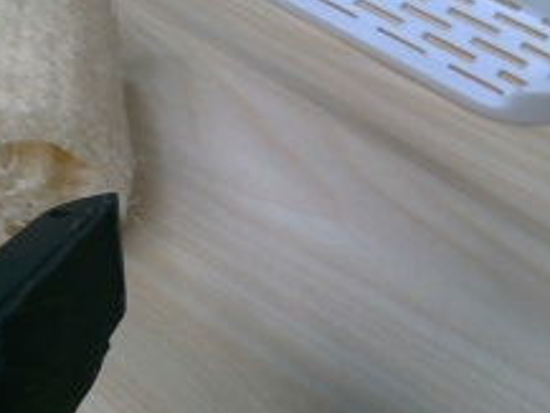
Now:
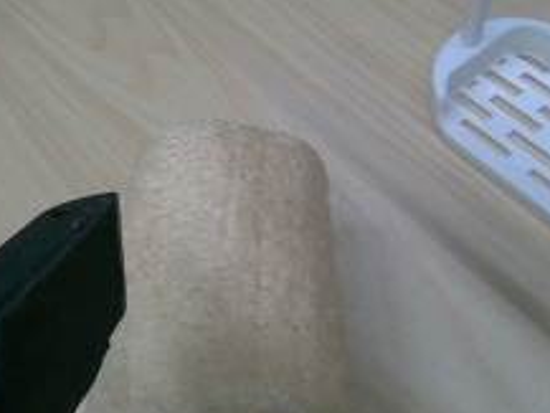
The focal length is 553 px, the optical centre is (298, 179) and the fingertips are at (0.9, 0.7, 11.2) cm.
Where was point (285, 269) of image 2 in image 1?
[46, 26]
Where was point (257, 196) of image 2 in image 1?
out of view
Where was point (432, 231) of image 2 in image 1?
[228, 51]
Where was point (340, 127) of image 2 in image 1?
out of view
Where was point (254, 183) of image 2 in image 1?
out of view
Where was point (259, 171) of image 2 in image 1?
out of view
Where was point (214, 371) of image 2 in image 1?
out of view
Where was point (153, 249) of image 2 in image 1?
out of view
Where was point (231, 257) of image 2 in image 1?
out of view
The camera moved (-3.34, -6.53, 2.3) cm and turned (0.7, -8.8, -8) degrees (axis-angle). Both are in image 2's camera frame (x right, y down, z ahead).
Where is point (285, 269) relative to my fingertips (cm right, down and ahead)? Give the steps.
Same point in image 1: (46, 26)
Lens distortion: small
Corrected for the turn = (46, 26) rotated by (-0.7, 8.8, 8) degrees = (164, 15)
Disparity in y = 15 − 269 = -254 px
Pixels from centre = 15 − 179 = -164 px
Depth = (focal length × move down − pixels from centre × move ahead) ÷ disparity = (553 × (-6.53) − (-164) × 2.3) ÷ (-254) = (-3611.09 − (-377.2)) ÷ (-254) = -3233.89 ÷ (-254) = 12.7 cm
Right of the camera = (x − centre x) × depth ÷ focal length = (285 − 298) × 12.7 ÷ 553 = -0.3 cm
Down from the camera = (y − centre y) × depth ÷ focal length = (269 − 179) × 12.7 ÷ 553 = 2.1 cm
Offset = (right, down, depth) − fingertips = (-0.3, 2.1, 12.7) − (0.9, 0.7, 11.2) = (-1.2, 1.4, 1.5) cm
Between the fingers? no
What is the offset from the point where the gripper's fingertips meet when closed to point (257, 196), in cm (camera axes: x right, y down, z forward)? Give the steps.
Same point in image 1: out of view, so can't triangulate
Depth ≈ 13.5 cm
Right of the camera = (x − centre x) × depth ÷ focal length = (257 − 298) × 13.5 ÷ 553 = -1.0 cm
Down from the camera = (y − centre y) × depth ÷ focal length = (196 − 179) × 13.5 ÷ 553 = 0.4 cm
Offset = (right, down, depth) − fingertips = (-1.0, 0.4, 13.5) − (0.9, 0.7, 11.2) = (-1.9, -0.3, 2.3) cm
Between the fingers? no
